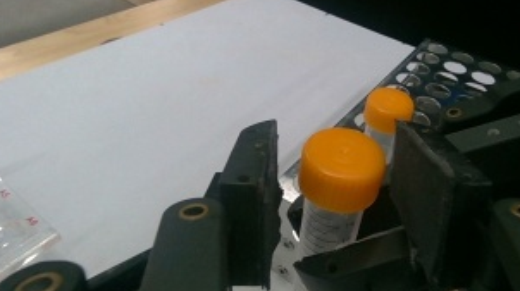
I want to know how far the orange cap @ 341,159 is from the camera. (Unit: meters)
The depth is 0.092 meters.
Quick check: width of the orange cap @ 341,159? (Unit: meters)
About 0.021 meters.
